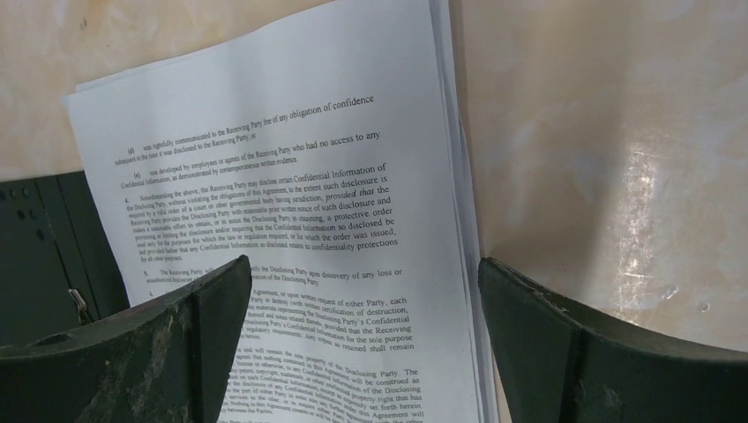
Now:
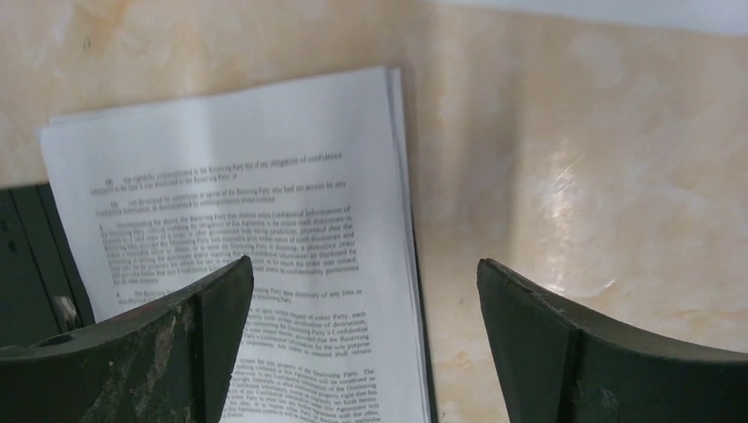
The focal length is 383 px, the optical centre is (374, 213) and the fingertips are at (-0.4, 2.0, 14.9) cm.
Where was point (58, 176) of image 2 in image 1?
[86, 148]
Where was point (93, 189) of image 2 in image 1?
[117, 159]
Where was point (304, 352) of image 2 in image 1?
[335, 345]
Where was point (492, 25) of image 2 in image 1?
out of view
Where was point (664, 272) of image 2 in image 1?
out of view
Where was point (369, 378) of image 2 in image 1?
[411, 380]
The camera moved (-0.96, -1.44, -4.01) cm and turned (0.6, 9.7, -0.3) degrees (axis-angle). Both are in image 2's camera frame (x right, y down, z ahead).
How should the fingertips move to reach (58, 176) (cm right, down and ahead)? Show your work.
Same point in image 1: (86, 148)
Lens distortion: small
With the camera's turn undone = (86, 148) rotated by (-0.6, -9.7, 0.3) degrees = (-30, 140)
Parallax in x = -30 - 58 = -88 px
Pixels from centre = -30 - 374 = -404 px
Depth = (focal length * move right - pixels from centre * move ahead) / parallax = (383 * (-0.96) - (-404) * (-4.01)) / (-88) = (-367.68 - 1620.04) / (-88) = -1987.72 / (-88) = 22.6 cm
Right of the camera ~ -18.9 cm
Down from the camera ~ -2.2 cm
From the fingertips = (right, down, depth) - fingertips = (-18.9, -2.2, 22.6) - (-0.4, 2.0, 14.9) = (-18.5, -4.2, 7.7) cm
Between the fingers? no
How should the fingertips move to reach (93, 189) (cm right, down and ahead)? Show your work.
Same point in image 1: (117, 159)
Lens distortion: small
With the camera's turn undone = (117, 159) rotated by (-0.6, -9.7, 0.3) degrees = (11, 154)
Parallax in x = 11 - 93 = -82 px
Pixels from centre = 11 - 374 = -363 px
Depth = (focal length * move right - pixels from centre * move ahead) / parallax = (383 * (-0.96) - (-363) * (-4.01)) / (-82) = (-367.68 - 1455.63) / (-82) = -1823.31 / (-82) = 22.2 cm
Right of the camera ~ -16.5 cm
Down from the camera ~ -1.5 cm
From the fingertips = (right, down, depth) - fingertips = (-16.5, -1.5, 22.2) - (-0.4, 2.0, 14.9) = (-16.1, -3.5, 7.3) cm
Between the fingers? no
